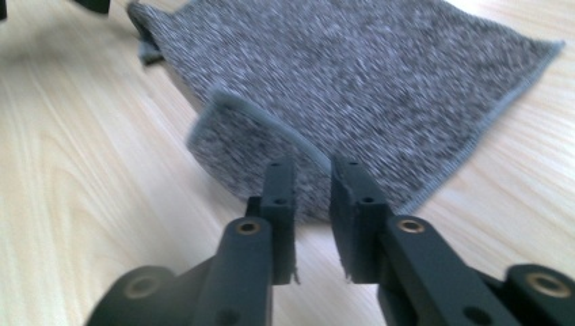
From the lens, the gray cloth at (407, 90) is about 198 mm away.
